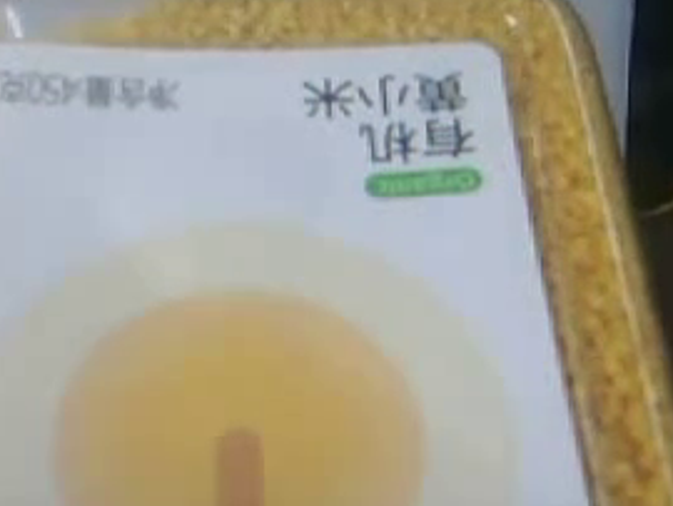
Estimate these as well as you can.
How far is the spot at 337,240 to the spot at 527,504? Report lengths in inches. About 1.0 inches.
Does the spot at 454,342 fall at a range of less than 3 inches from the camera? No.
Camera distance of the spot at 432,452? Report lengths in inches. About 3.7 inches.
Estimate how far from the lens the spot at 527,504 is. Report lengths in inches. About 3.6 inches.
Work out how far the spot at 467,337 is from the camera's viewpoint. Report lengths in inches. About 3.9 inches.
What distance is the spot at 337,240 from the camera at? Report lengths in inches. About 4.0 inches.
